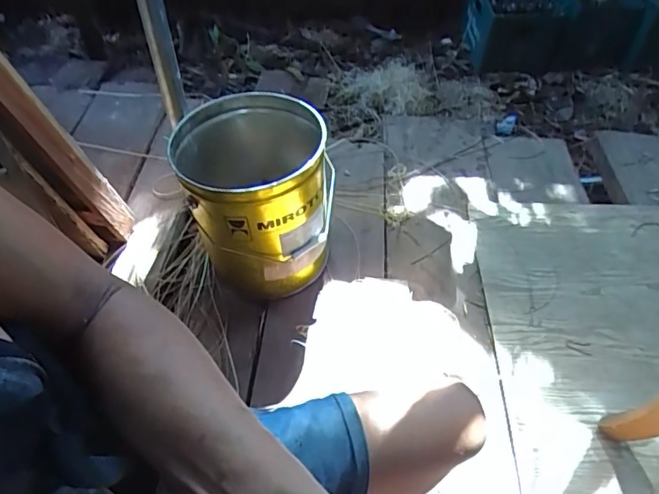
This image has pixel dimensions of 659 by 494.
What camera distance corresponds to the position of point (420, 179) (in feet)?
4.679

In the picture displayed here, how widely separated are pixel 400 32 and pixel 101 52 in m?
1.307

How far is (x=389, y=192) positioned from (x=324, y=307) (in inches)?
15.93

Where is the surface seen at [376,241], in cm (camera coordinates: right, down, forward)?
(11.3, -1.2, 126.2)

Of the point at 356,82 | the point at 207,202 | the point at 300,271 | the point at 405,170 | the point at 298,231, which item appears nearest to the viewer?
the point at 207,202

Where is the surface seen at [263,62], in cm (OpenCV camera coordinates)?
(-27.1, -75.6, 213.4)

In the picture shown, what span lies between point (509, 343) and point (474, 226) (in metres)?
0.348

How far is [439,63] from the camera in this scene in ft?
7.546

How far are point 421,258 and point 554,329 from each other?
325 mm

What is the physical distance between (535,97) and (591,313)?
48.91 inches

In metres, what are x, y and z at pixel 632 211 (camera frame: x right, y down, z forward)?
(0.765, -0.089, 1.318)

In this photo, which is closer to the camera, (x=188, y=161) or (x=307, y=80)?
(x=188, y=161)

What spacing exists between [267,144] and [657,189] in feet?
3.395

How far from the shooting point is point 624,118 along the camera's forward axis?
2017mm

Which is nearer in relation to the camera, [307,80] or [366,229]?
[366,229]

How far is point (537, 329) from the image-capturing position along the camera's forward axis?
1.098 m

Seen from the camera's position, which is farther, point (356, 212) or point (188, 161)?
point (356, 212)

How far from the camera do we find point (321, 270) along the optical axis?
117.5 cm

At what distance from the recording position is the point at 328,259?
1199 millimetres

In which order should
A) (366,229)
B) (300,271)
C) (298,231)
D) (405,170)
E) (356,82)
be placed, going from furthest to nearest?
(356,82), (405,170), (366,229), (300,271), (298,231)

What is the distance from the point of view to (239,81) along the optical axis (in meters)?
2.136

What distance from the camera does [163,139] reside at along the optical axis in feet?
4.795

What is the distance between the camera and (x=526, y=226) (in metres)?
1.314
